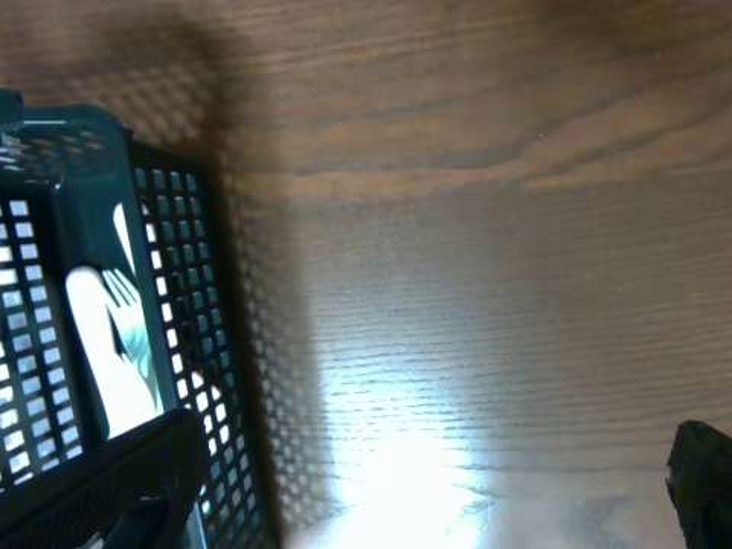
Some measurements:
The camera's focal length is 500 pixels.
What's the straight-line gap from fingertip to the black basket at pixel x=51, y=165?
10.9 in from the fingertips.

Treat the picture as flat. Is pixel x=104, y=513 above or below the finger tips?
Pixel x=104, y=513 appears below the finger tips in the picture.

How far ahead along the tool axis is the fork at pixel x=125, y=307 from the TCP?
It's 7.2 in.

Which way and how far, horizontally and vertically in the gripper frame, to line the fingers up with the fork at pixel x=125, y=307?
It's 7.2 in to the left and 2.7 in down in the gripper's frame.

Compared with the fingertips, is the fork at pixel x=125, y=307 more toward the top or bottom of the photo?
The fork at pixel x=125, y=307 is closer to the top edge than the fingertips.

